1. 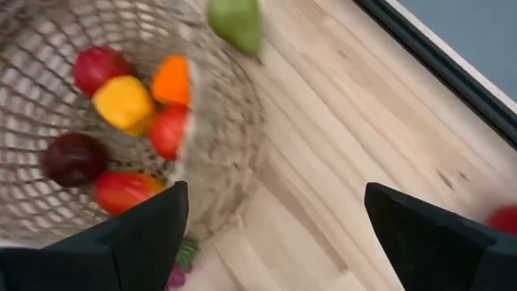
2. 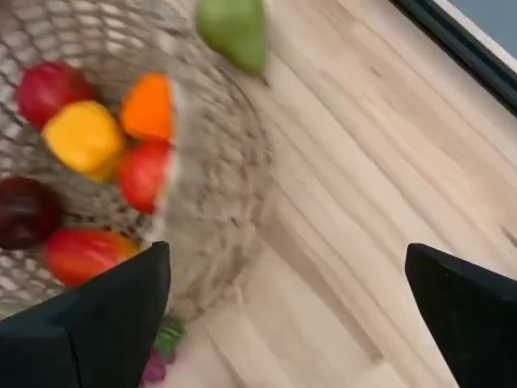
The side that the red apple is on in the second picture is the left.
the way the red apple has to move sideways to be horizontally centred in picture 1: right.
